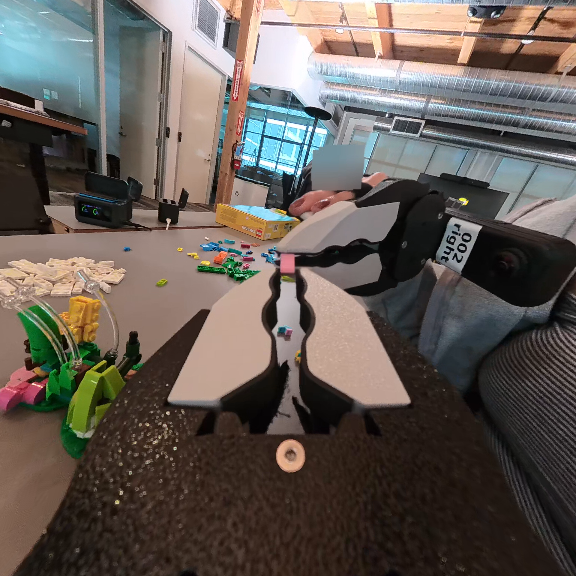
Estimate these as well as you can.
- Please tell me the depth of the grey table @ (159,318) as seen from the camera. Answer in a sentence.
- The camera sees the grey table @ (159,318) at a depth of 272 mm.
- Out of the small pink brick @ (287,263) and point (29,134), which is closer in? Answer in a sentence.
- Between the small pink brick @ (287,263) and point (29,134), the lens is nearest to the small pink brick @ (287,263).
- what depth is the yellow box @ (255,221) at
Answer in a sentence.
- In camera coordinates, the yellow box @ (255,221) has a depth of 731 mm.
- Length of the straight line joining the grey table @ (159,318) and the small pink brick @ (287,263)? Answer in a sentence.
- In the real scene, the grey table @ (159,318) and the small pink brick @ (287,263) are separated by 200 mm, point to point.
- Check which of point (3,467) and point (406,107) is farther from the camera. Answer in a sentence.
- From the camera's viewpoint, the farther of point (3,467) and point (406,107) is point (406,107).
- The yellow box @ (255,221) to point (478,432), how far? Answer in a sentence.
- distance from the yellow box @ (255,221) to point (478,432) is roughly 728 mm
